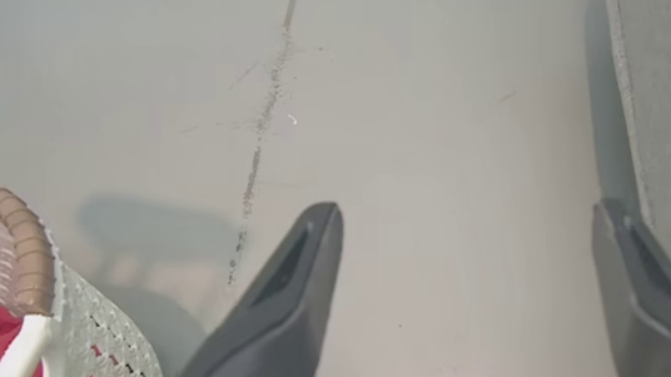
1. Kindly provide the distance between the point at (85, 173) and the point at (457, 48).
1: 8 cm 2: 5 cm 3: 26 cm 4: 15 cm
3
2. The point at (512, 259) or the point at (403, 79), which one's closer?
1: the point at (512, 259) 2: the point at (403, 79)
1
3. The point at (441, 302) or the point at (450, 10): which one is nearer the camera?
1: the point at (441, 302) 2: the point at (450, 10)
1
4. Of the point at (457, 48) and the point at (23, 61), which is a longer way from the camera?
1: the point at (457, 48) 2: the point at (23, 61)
2
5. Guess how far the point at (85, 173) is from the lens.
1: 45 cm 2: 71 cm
1
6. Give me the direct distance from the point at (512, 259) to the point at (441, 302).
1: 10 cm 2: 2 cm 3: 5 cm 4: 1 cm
3
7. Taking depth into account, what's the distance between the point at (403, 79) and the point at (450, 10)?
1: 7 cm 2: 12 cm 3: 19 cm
1
